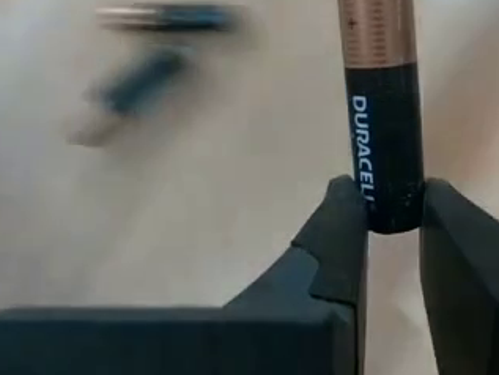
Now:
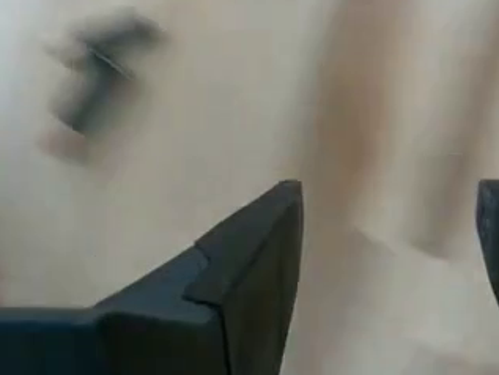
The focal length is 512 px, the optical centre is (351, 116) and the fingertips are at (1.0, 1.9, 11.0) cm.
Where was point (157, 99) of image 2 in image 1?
[223, 91]
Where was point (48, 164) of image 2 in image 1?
[73, 151]
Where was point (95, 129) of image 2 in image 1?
[144, 109]
